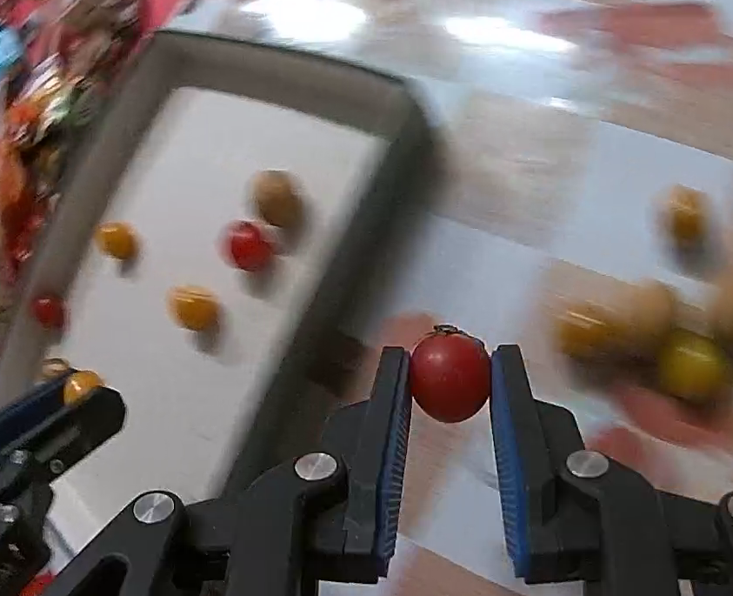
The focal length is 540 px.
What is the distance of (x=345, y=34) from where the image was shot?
27.1 centimetres

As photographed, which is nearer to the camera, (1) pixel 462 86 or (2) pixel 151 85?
(1) pixel 462 86

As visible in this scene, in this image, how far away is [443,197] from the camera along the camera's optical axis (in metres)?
0.225

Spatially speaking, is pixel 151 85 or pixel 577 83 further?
pixel 151 85

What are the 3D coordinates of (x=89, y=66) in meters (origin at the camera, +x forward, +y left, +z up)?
(0.644, 0.412, 0.311)

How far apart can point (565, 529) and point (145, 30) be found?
87.3 centimetres

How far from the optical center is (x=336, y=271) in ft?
0.694

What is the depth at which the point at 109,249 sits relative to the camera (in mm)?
286

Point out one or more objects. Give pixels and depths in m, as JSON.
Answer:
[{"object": "checkered tablecloth", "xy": [634, 87], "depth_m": 0.196}, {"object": "tray", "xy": [409, 123], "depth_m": 0.211}, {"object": "red cherry tomato", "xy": [449, 378], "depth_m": 0.114}]

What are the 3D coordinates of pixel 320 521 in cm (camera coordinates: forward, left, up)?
(7.6, 0.8, -3.4)

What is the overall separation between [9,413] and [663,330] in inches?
9.35

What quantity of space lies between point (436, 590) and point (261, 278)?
0.522ft

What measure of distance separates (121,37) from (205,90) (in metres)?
0.530

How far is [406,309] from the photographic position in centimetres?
22.2

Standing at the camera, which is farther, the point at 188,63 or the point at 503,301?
the point at 188,63

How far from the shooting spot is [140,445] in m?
0.264

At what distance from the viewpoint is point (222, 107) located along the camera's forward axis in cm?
29.6

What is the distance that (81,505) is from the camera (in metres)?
0.279
